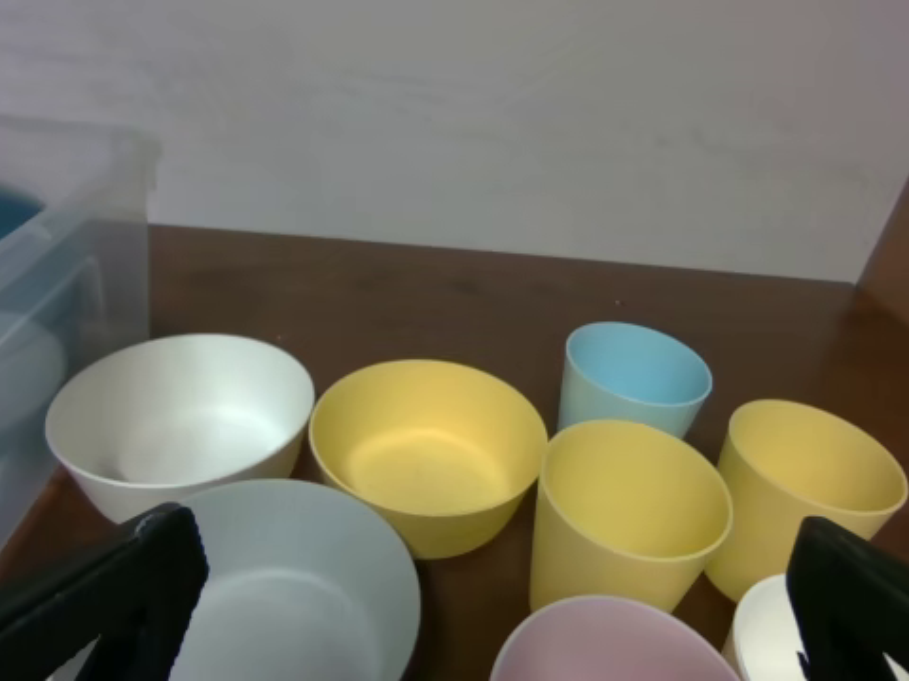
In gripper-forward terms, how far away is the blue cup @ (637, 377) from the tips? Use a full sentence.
In the gripper's forward direction, the gap from the tips to the blue cup @ (637, 377) measures 24.0 cm.
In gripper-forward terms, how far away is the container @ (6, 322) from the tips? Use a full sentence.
In the gripper's forward direction, the gap from the tips to the container @ (6, 322) measures 14.5 cm.
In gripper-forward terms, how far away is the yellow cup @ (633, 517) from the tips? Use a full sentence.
In the gripper's forward direction, the gap from the tips to the yellow cup @ (633, 517) measures 15.2 cm.
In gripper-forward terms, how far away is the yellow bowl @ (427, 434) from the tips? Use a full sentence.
In the gripper's forward direction, the gap from the tips to the yellow bowl @ (427, 434) measures 23.7 cm.
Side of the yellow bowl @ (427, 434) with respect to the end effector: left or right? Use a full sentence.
To center on the yellow bowl @ (427, 434), the arm must translate left.
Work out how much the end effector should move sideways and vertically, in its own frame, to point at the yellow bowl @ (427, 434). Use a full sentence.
The alignment correction needed for the yellow bowl @ (427, 434) in the gripper's own frame is 3.7 cm left and 13.3 cm down.
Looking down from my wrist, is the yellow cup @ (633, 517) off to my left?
No.
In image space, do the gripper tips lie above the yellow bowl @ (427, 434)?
No.
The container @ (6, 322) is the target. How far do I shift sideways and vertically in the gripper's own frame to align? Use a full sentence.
The sideways and vertical offset from the gripper's axis to the container @ (6, 322) is 18.8 cm left and 2.2 cm down.
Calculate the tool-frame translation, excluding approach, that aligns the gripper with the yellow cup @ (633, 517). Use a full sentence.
The in-plane displacement from the gripper axis to the yellow cup @ (633, 517) amounts to 6.7 cm right and 12.2 cm down.
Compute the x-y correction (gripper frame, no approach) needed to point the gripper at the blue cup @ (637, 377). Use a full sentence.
The alignment correction needed for the blue cup @ (637, 377) in the gripper's own frame is 8.5 cm right and 9.6 cm down.
